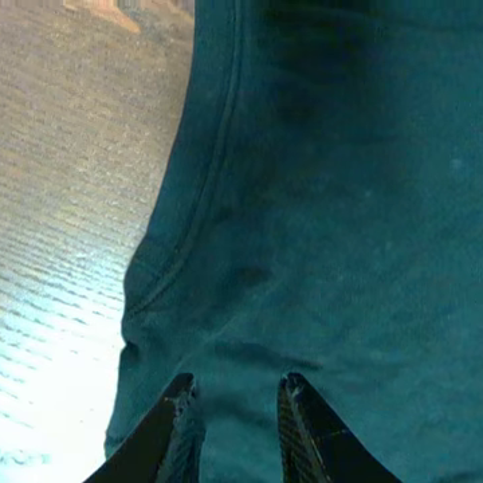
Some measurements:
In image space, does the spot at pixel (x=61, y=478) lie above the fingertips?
No.
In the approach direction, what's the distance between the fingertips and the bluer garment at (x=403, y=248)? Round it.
Something like 0.12 m.
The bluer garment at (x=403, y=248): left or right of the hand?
Hmm, right.
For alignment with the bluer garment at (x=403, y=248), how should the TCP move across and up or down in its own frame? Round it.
You'd move 0.08 m right and 0.02 m down.
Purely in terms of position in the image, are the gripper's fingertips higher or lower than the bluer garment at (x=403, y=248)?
The gripper's fingertips are lower in the image.
